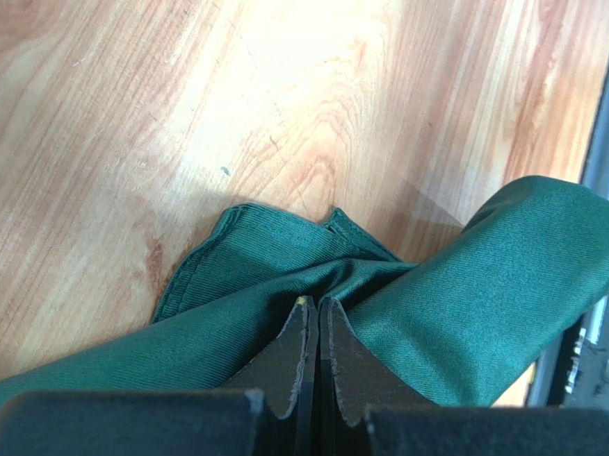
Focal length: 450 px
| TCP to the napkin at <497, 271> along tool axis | 1.3 centimetres |
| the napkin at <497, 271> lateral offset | 6.0 centimetres right |
